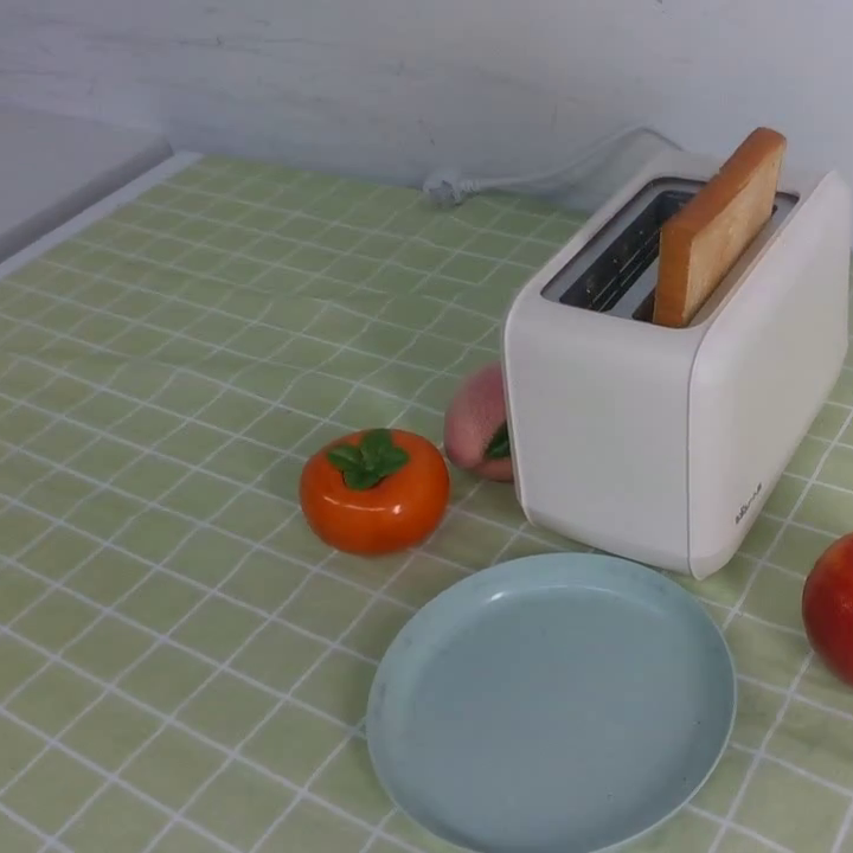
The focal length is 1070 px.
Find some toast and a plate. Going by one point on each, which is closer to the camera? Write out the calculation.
Toast: pixel (709, 232), depth: about 50.0 cm
Plate: pixel (556, 688), depth: about 56.2 cm
Depths: 50.0 < 56.2
Closer: toast
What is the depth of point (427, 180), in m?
1.056
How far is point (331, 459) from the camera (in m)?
0.641
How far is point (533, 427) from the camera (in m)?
0.565
